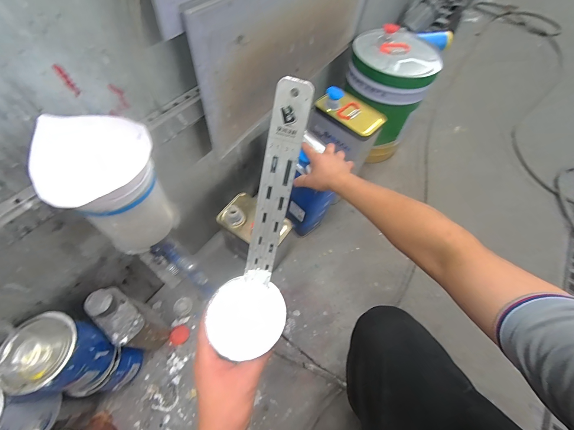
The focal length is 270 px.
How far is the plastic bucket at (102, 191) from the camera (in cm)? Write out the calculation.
Edge pixels: (32, 185), (162, 186)
Physical size: about 15.6 cm
Size in the image = sqrt((162 - 32)^2 + (186 - 185)^2) = 130 px
Depth = focal length * physical size / size in the image = 270 * 15.6 / 130 = 32.4 cm
